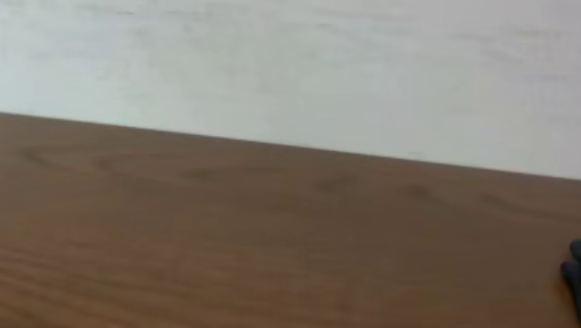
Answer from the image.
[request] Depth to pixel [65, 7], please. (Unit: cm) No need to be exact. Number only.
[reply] 56
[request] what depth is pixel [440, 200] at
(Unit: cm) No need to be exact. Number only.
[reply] 53
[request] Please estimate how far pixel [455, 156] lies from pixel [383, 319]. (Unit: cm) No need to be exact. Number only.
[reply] 29
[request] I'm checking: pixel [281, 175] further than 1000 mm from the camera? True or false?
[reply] False
